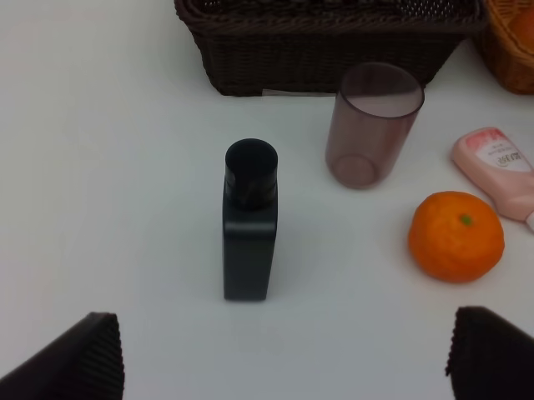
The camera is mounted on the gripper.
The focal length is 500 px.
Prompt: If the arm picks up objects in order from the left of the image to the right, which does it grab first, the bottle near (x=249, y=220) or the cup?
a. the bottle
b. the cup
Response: a

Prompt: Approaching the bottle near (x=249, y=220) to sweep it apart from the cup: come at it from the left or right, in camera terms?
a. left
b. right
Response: b

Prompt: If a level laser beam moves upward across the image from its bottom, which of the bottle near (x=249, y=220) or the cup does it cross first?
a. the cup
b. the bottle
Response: b

